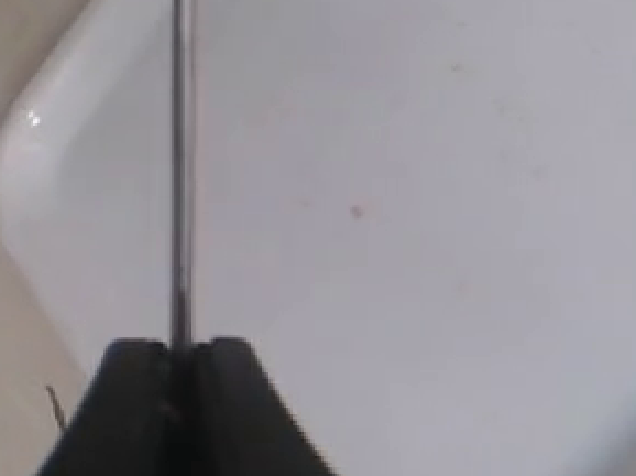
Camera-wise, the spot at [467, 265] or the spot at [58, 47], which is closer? The spot at [467, 265] is nearer.
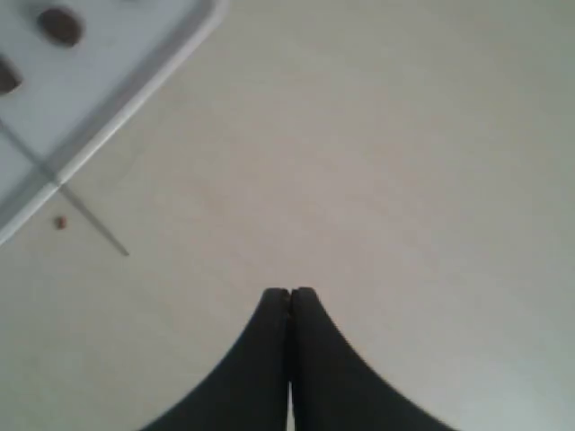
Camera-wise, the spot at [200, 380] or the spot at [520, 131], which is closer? The spot at [200, 380] is nearer.
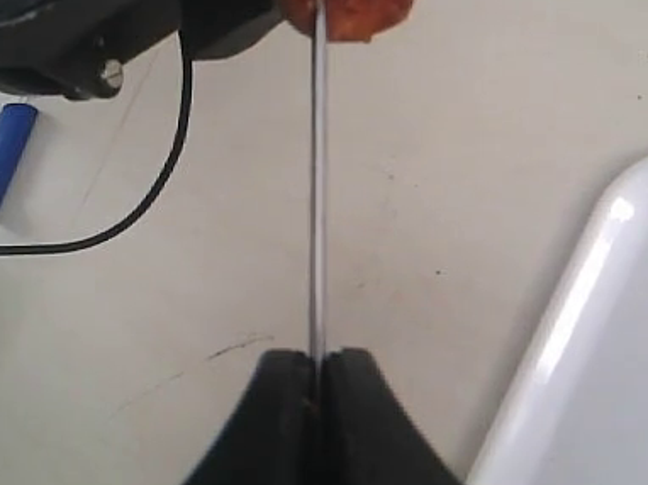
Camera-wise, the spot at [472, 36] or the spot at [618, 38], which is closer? The spot at [618, 38] is nearer.
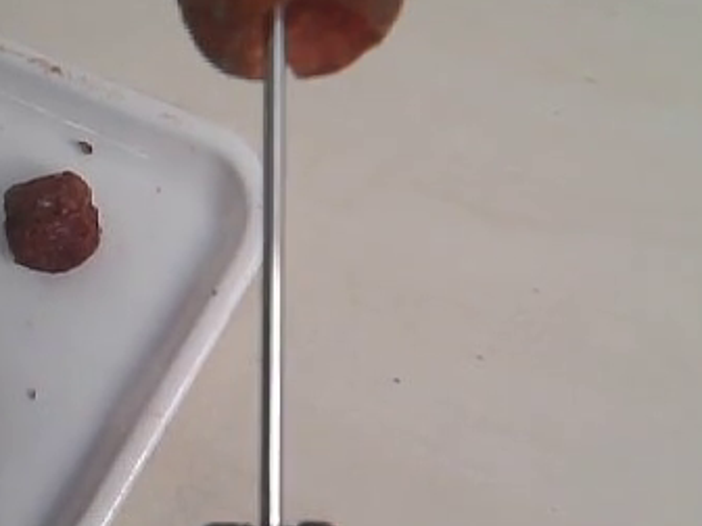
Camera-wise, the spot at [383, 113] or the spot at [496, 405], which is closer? The spot at [496, 405] is nearer.
